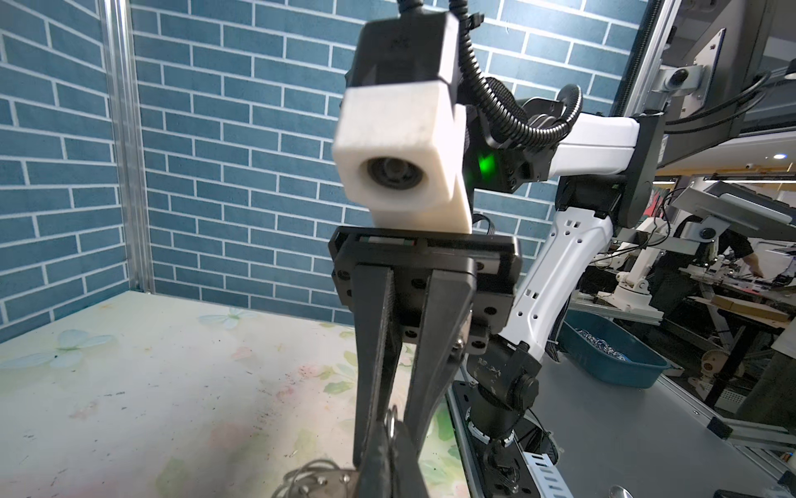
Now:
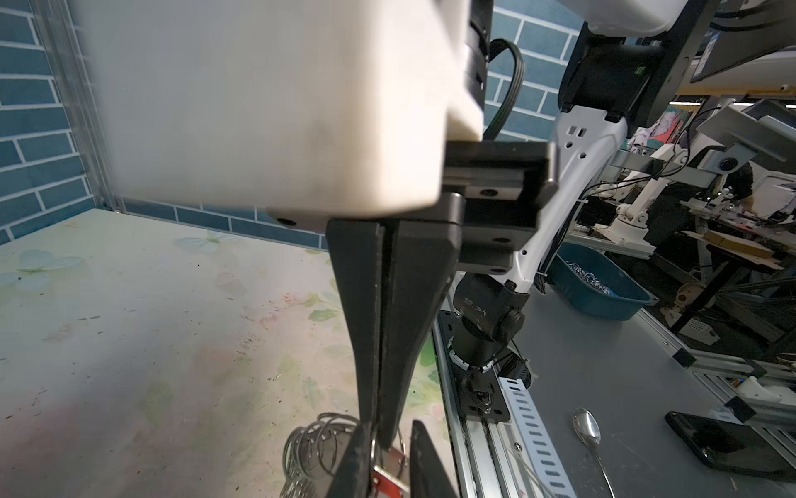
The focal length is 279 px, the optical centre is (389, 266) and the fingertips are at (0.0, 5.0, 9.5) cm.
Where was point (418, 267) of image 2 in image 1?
[443, 300]
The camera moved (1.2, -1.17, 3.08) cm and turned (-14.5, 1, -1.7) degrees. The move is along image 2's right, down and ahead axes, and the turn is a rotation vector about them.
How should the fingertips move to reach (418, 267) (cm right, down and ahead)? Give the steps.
Same point in image 1: (443, 300)
Lens distortion: small, but non-square pixels can throw off triangulation
Depth by eye ≈ 8.8 cm
Right of the camera = (x − centre x) × depth / focal length = (418 − 389) × 8.8 / 279 = 0.9 cm
Down from the camera = (y − centre y) × depth / focal length = (267 − 266) × 8.8 / 279 = 0.0 cm
From the fingertips = (right, down, depth) − fingertips = (0.9, 0.0, 8.8) − (0.0, 5.0, 9.5) = (0.9, -5.0, -0.7) cm
Would closing now pinch that exact spot? no
